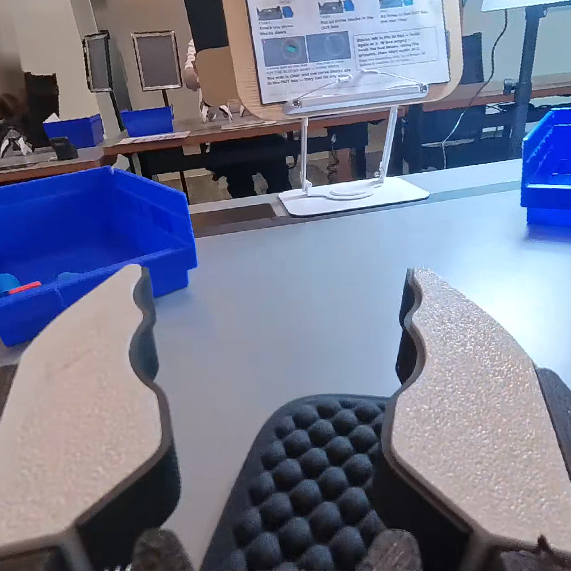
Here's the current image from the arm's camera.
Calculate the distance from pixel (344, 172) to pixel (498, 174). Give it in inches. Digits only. 61.2
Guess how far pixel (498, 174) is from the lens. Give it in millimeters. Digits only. 813
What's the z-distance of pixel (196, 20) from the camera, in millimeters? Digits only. 1728
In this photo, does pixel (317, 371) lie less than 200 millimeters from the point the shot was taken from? No
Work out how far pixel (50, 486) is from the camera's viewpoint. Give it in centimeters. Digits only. 6.5
